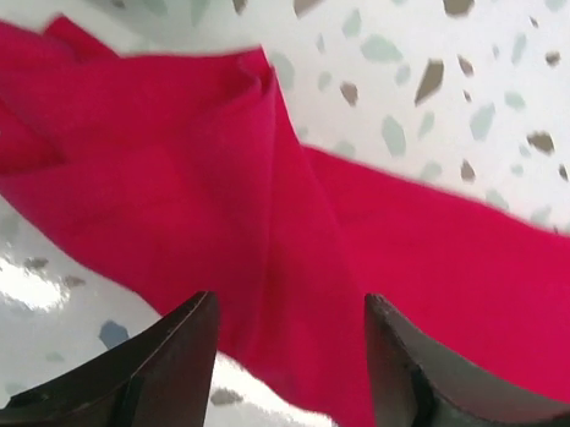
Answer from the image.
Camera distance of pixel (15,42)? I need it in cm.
18.7
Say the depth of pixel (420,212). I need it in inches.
9.7
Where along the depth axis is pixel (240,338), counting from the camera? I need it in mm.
219
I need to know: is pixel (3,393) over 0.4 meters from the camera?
no
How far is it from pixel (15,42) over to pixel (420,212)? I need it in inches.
7.6
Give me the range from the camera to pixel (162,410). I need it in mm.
94
